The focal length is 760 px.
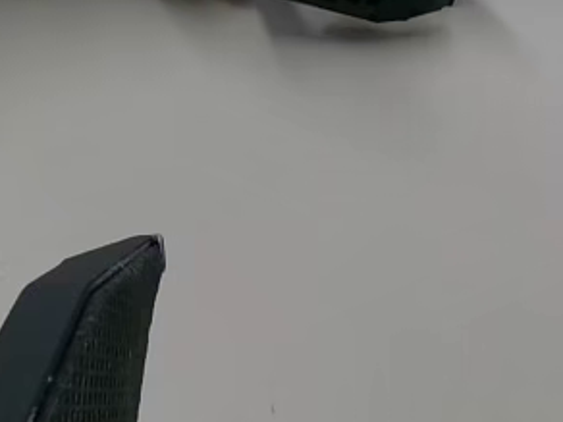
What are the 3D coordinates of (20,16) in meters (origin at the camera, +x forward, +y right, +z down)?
(0.305, -0.104, -0.078)

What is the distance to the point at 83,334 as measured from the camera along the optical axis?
73 millimetres

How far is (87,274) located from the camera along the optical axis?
8.4 cm

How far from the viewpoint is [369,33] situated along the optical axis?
320 mm

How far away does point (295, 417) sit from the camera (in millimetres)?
204

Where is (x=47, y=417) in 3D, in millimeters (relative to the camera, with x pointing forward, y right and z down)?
(65, -20, 17)

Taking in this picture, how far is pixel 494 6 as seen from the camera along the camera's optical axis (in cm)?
34.5

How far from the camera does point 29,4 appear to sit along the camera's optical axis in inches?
12.21

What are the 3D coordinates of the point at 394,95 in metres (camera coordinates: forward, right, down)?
(0.297, 0.045, -0.046)

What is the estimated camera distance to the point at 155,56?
0.977ft

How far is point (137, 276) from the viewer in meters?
0.092

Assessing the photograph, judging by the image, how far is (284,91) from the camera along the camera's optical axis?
291 mm
